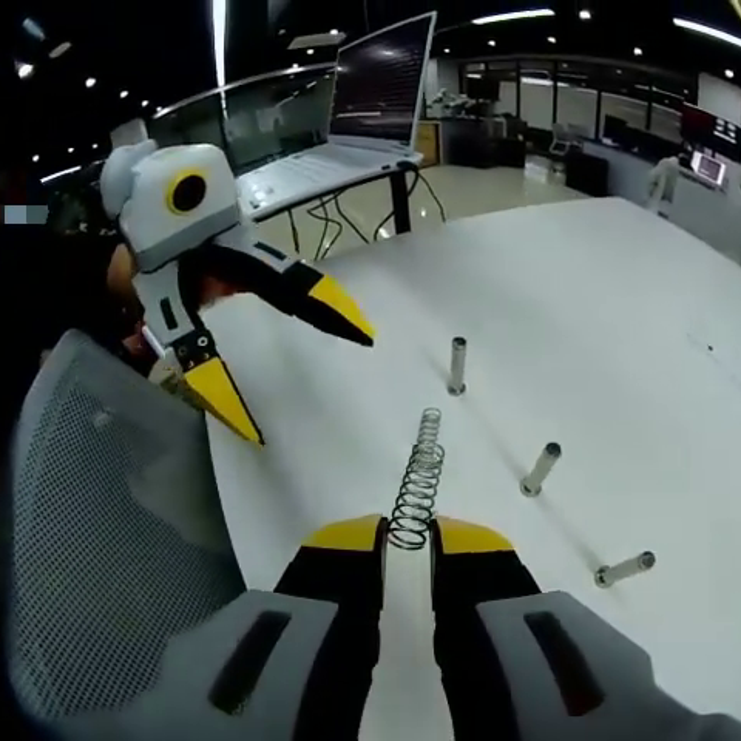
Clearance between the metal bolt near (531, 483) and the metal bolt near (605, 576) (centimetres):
7.7
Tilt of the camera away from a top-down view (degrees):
45
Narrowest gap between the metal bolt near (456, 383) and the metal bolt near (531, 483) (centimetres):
9.8
